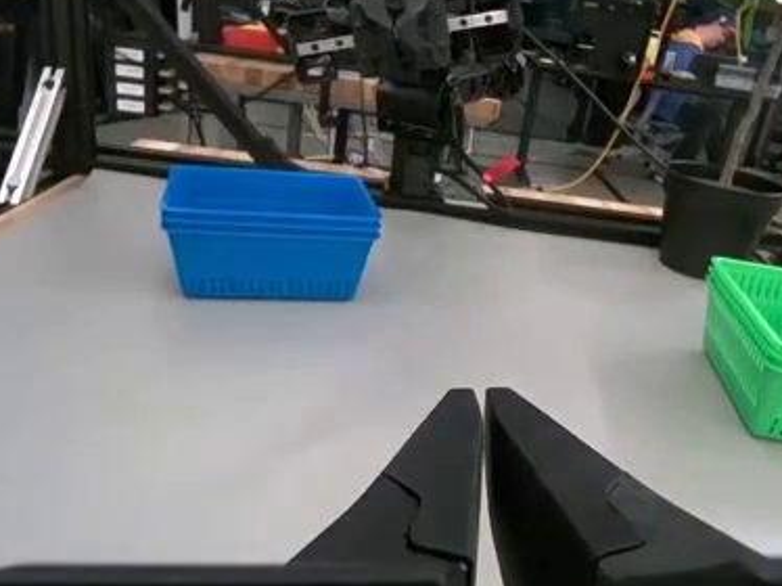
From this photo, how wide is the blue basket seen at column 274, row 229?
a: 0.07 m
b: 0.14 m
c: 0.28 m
b: 0.14 m
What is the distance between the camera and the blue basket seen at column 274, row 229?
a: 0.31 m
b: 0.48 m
b: 0.48 m
